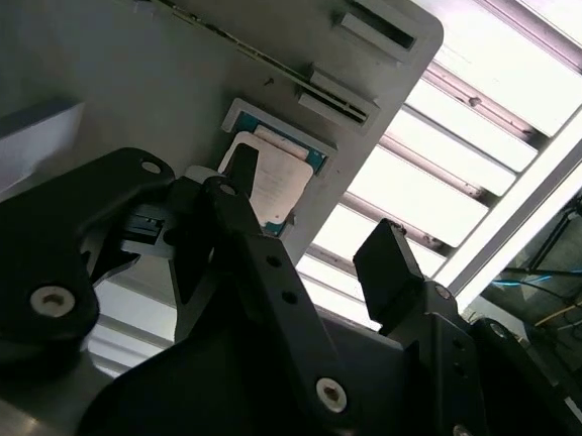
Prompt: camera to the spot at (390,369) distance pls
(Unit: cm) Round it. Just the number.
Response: 9

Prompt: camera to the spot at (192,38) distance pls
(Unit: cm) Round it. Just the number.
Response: 19

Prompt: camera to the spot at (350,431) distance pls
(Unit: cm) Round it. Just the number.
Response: 6

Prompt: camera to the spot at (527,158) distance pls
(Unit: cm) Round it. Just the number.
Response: 22

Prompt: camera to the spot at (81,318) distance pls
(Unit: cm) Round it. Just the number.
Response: 6

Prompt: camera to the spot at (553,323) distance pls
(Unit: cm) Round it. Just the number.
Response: 131

